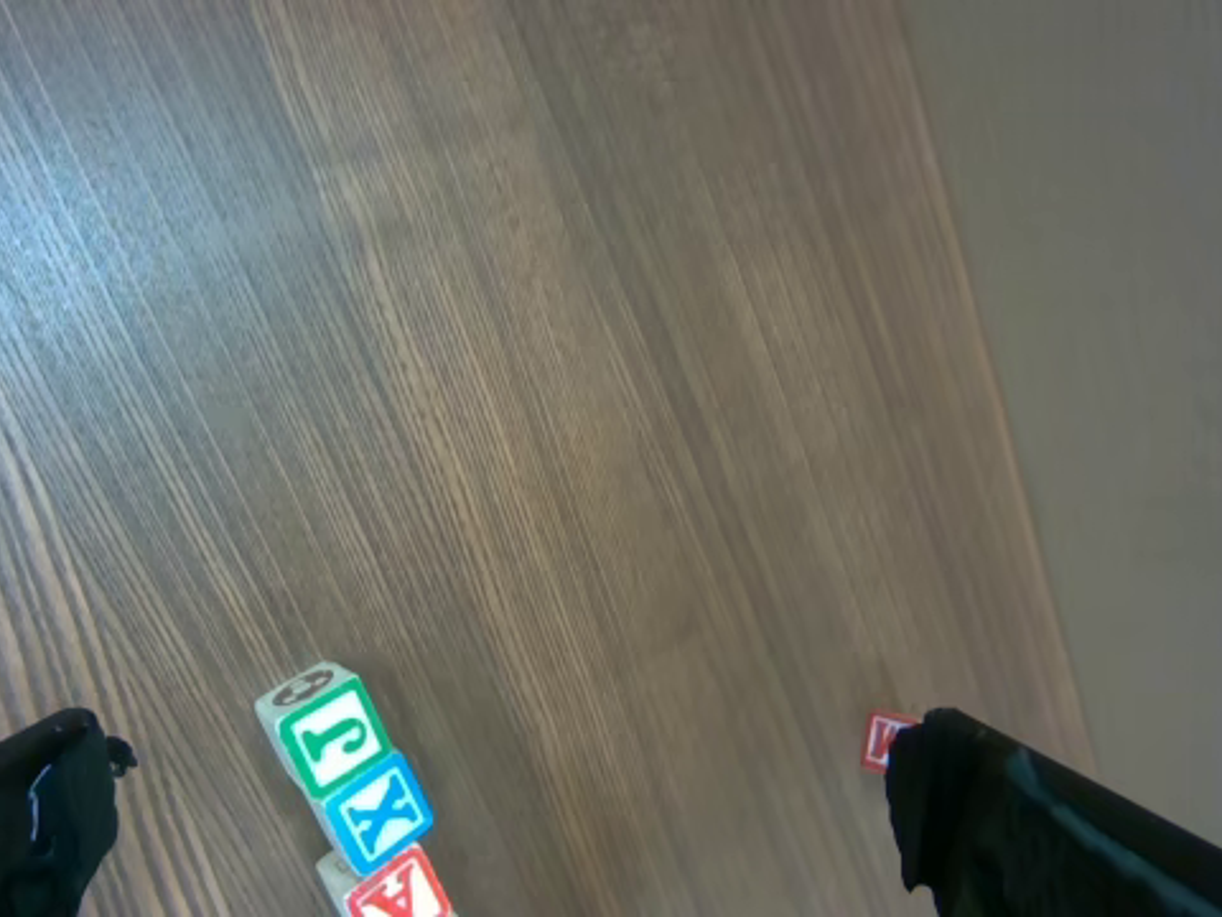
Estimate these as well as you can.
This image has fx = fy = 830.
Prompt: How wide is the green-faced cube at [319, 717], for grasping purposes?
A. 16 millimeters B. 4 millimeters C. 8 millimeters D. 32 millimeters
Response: D

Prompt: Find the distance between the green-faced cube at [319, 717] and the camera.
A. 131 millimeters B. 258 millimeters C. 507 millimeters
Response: B

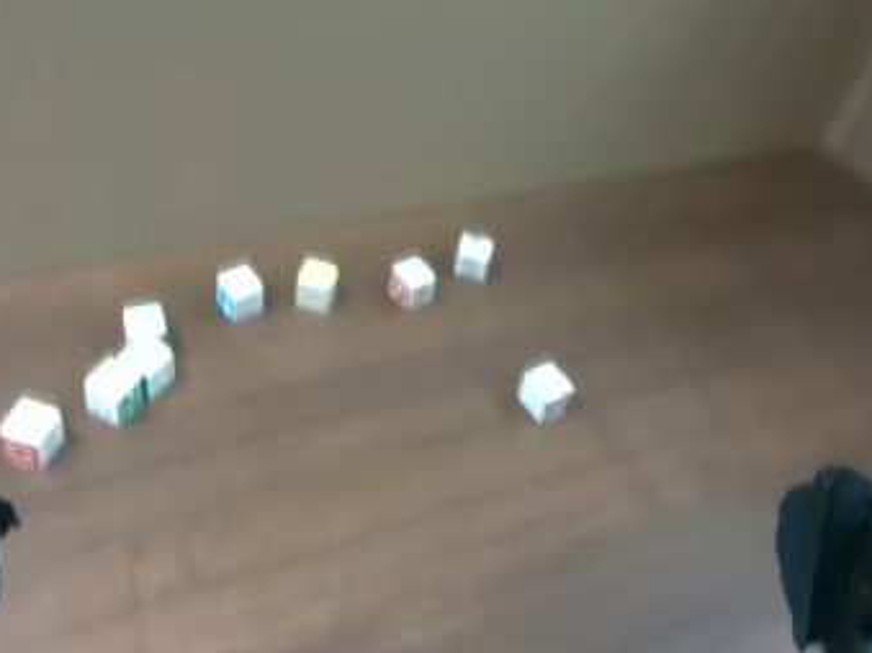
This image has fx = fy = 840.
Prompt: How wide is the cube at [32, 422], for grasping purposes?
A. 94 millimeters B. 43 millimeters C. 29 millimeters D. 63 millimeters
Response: B

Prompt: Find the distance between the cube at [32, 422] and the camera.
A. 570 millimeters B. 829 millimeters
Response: A

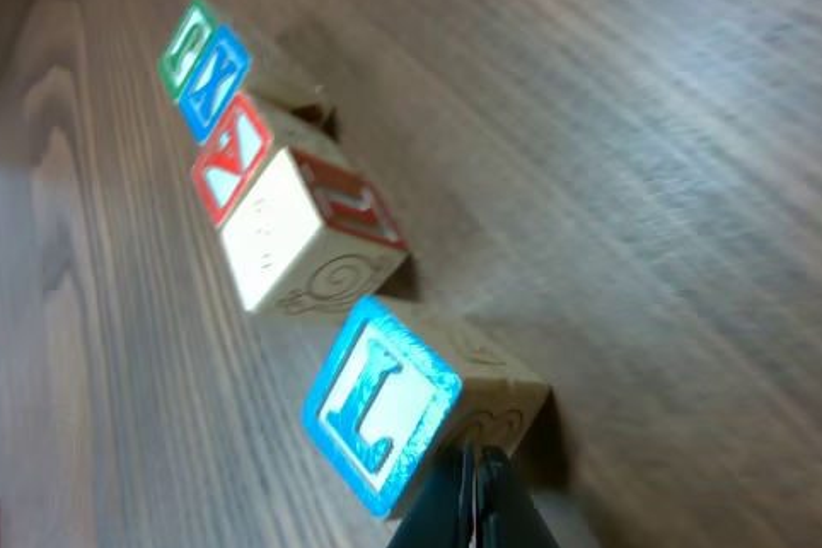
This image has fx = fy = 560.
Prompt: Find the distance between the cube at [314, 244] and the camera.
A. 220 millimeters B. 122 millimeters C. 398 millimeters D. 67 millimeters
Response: B

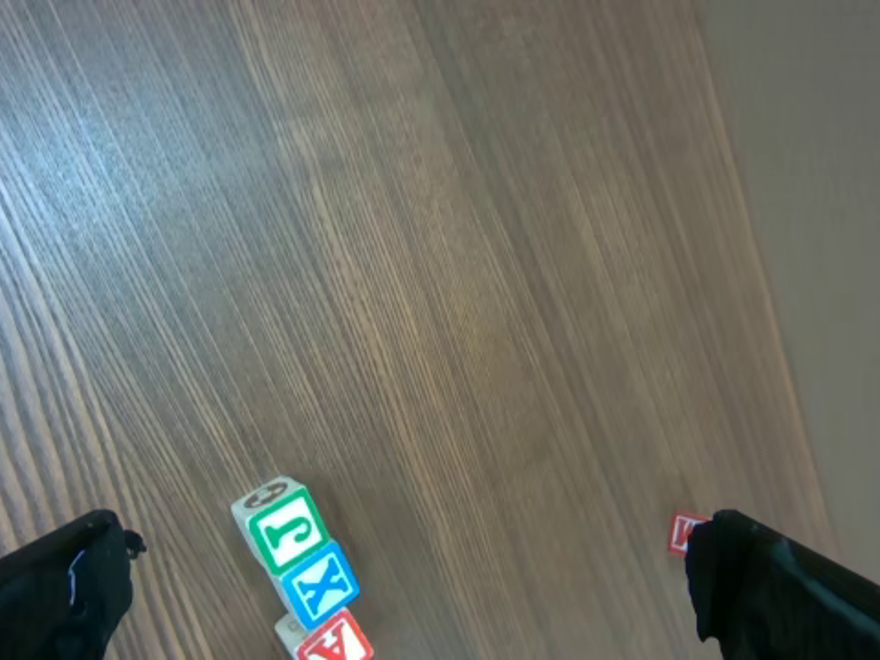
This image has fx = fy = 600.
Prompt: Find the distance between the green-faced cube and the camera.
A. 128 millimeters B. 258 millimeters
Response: B

